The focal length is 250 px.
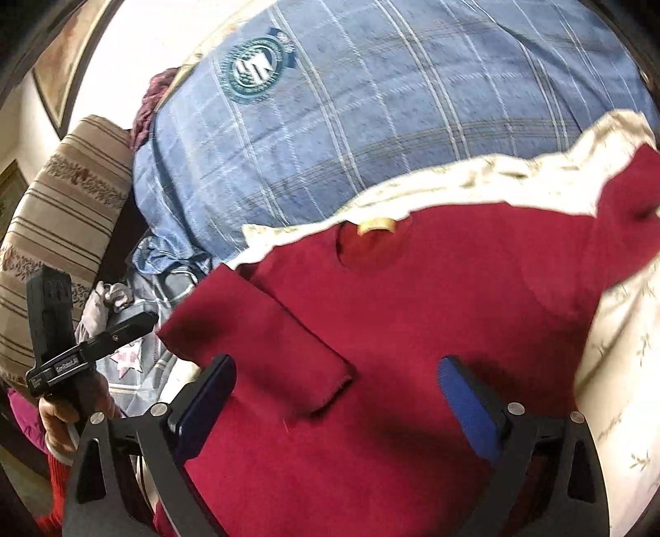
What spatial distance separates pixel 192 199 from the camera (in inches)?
18.59

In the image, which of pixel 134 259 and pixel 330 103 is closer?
pixel 330 103

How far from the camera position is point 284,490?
131 millimetres

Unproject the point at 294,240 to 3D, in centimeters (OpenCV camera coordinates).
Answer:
(-6.1, -6.5, 38.3)

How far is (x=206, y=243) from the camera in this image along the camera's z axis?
0.512 m

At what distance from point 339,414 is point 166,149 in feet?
2.055

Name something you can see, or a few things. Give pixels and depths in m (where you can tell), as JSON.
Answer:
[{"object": "red sweater", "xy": [412, 330], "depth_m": 0.181}, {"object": "striped cushion", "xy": [61, 231]}, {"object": "blue plaid pillow", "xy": [371, 124], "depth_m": 0.291}]

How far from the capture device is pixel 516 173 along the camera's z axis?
241mm

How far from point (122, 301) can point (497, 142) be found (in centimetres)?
75.4

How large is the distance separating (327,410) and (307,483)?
2.25 inches

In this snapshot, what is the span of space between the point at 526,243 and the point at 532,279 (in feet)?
0.113

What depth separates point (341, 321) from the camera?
221mm

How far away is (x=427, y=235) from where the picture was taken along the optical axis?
0.791 ft

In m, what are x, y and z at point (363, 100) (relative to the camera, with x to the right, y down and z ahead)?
(0.039, -0.246, 0.278)

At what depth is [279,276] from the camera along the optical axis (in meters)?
0.317

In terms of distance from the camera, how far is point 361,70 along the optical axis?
25.5 cm

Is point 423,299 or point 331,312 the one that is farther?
point 331,312

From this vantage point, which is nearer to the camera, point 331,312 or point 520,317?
point 520,317
